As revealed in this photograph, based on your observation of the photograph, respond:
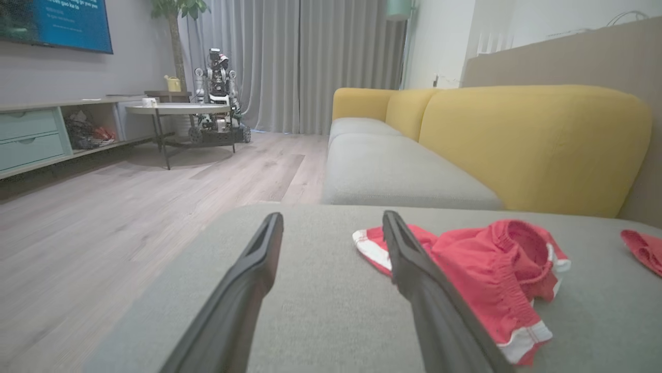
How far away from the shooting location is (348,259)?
37.9 centimetres

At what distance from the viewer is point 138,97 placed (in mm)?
2235

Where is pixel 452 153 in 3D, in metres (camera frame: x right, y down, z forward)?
(0.588, -0.127, 1.205)

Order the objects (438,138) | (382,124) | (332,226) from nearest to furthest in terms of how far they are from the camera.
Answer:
1. (332,226)
2. (438,138)
3. (382,124)

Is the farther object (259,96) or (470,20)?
(259,96)

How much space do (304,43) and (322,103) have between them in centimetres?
83.4

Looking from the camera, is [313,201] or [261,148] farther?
[261,148]

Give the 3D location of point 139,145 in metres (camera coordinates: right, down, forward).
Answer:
(-2.020, -0.361, 2.646)

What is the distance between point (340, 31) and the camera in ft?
11.219

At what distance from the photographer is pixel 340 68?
3568mm

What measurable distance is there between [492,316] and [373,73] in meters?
3.727

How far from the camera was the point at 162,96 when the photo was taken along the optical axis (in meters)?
2.528

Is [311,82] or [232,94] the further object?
[311,82]

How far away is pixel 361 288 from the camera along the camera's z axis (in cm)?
32.6

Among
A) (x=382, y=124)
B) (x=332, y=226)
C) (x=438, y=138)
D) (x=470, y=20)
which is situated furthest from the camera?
(x=382, y=124)

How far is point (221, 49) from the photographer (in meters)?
3.524

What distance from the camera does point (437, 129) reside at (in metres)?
1.419

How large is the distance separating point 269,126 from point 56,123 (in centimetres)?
251.1

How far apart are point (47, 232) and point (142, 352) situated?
53.96 inches

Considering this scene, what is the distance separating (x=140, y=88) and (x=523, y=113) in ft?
10.705

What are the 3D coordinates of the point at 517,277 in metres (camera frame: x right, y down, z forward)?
(0.209, 0.109, 0.273)

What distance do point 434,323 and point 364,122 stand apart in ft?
7.780

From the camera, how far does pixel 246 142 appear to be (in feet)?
9.838
